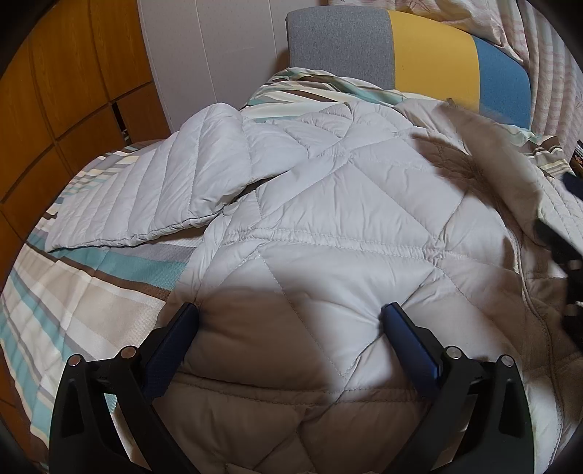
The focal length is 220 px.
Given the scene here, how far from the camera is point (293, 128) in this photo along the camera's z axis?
0.214 metres

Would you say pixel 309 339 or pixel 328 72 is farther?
pixel 328 72

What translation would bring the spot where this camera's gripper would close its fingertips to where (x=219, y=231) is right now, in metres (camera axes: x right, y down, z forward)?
(-0.044, -0.042, 0.001)

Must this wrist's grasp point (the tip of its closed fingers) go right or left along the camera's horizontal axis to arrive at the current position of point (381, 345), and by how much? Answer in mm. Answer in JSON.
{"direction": "right", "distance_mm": 39}

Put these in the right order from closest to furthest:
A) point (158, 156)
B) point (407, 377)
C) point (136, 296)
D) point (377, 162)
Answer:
1. point (407, 377)
2. point (136, 296)
3. point (377, 162)
4. point (158, 156)

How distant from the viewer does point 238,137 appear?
17.5 centimetres

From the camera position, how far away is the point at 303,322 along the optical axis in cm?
8.6

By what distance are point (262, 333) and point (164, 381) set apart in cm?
4.6

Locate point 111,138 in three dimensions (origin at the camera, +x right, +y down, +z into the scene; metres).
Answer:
(-0.950, -0.557, 0.803)

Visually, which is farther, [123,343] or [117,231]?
[117,231]

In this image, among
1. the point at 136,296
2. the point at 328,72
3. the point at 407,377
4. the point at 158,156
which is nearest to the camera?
the point at 407,377

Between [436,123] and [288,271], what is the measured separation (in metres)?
0.278

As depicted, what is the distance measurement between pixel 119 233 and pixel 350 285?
208mm

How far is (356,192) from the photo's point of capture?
13.3 cm

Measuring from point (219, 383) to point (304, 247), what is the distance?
0.248 ft

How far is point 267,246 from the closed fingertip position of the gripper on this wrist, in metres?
0.040

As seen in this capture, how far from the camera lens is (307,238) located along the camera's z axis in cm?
11.2

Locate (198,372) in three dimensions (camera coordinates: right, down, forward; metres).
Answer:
(-0.042, 0.058, 0.083)

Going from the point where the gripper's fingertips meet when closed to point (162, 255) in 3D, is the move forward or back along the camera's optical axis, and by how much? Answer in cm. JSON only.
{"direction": "forward", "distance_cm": 3.1}

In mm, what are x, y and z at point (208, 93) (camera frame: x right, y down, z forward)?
(-488, -879, 1043)

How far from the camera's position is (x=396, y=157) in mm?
174

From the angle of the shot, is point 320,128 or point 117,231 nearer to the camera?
point 117,231

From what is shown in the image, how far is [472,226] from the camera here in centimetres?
11.2

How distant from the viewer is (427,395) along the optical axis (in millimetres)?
55

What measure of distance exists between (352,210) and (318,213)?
0.019 m

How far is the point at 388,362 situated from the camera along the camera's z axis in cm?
7.9
